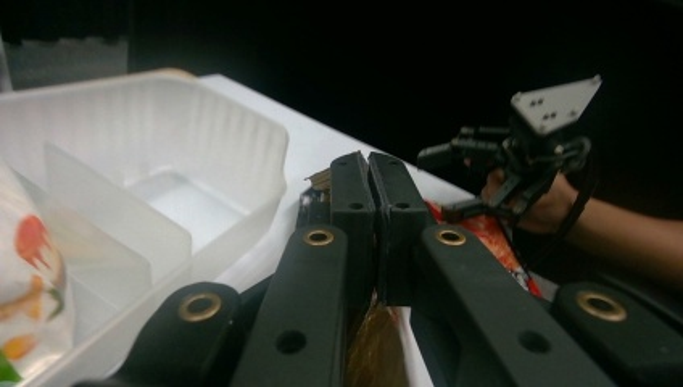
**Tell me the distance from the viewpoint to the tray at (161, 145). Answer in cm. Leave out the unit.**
32.4

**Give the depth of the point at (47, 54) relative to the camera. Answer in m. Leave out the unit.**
1.851

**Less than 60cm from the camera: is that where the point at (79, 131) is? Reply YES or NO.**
YES

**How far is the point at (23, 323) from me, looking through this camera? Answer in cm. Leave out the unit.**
14.3

